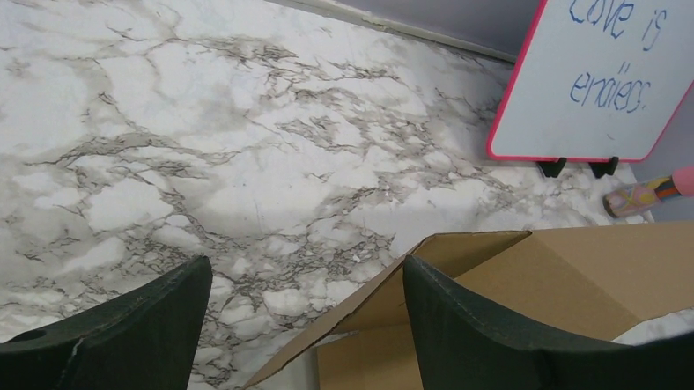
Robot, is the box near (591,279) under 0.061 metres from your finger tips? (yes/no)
No

